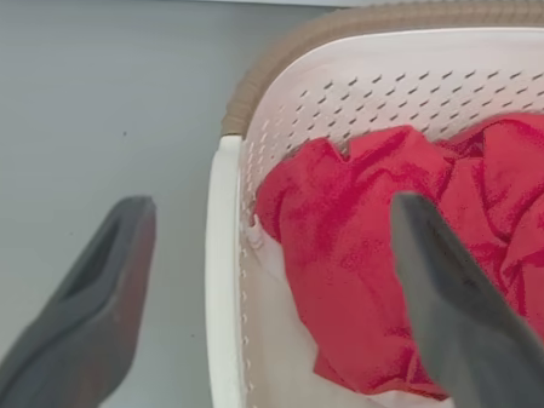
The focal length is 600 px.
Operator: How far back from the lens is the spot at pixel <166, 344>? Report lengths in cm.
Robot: 35.1
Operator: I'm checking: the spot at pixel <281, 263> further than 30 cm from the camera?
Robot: yes
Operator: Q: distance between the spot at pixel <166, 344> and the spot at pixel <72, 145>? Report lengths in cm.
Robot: 13.0
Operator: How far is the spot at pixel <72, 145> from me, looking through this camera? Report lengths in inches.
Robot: 14.2
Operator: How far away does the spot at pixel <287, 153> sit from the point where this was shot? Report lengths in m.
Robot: 0.351
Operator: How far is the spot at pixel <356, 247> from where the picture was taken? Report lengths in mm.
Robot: 341
